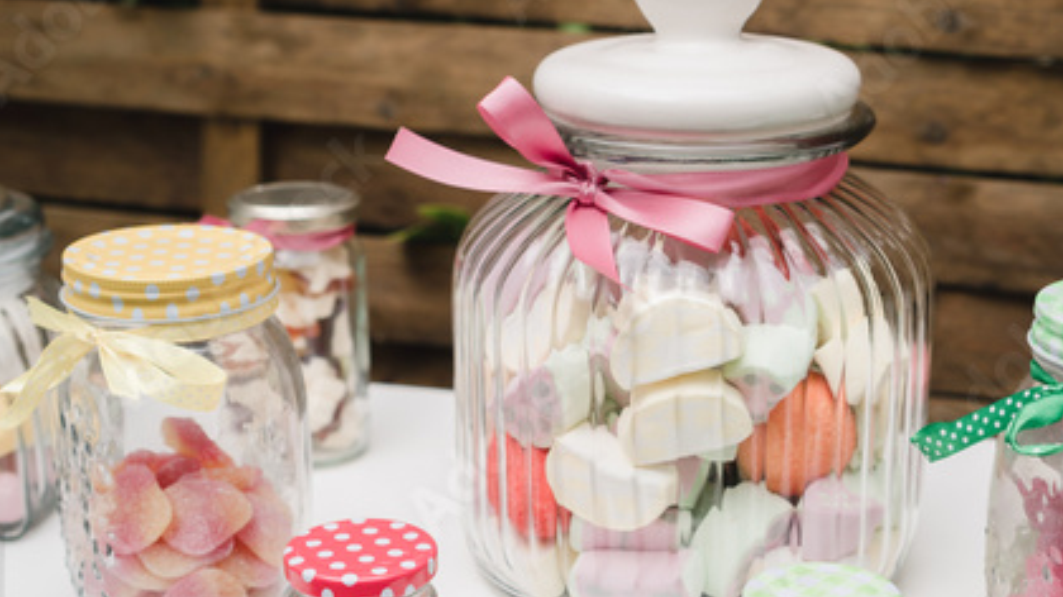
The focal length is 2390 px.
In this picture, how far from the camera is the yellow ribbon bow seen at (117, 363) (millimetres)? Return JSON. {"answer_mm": 751}
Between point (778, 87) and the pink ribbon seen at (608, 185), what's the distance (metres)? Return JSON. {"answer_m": 0.066}
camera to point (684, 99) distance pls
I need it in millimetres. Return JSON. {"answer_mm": 741}
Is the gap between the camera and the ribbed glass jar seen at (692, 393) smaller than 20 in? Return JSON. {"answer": false}
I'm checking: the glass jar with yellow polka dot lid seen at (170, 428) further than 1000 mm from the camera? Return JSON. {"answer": false}
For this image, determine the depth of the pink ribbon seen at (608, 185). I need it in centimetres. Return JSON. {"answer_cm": 77.5}
